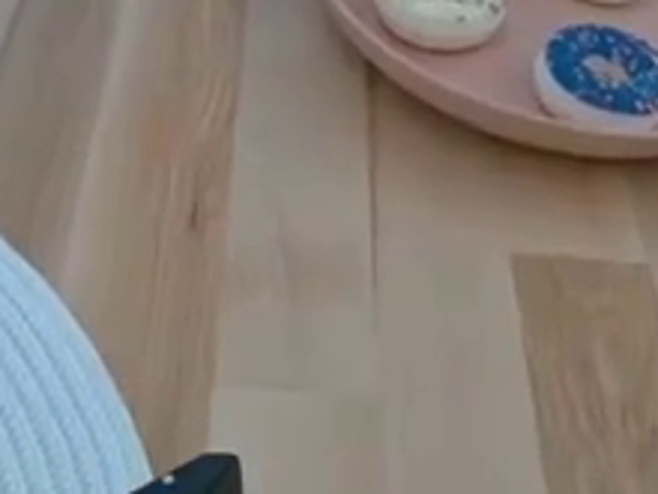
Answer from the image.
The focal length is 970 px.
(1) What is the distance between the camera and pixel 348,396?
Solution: ~25.5 centimeters
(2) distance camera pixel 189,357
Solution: ~25.9 centimeters
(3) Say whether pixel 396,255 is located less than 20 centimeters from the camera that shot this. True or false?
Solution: False
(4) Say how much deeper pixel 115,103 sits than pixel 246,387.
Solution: ~7.2 centimeters
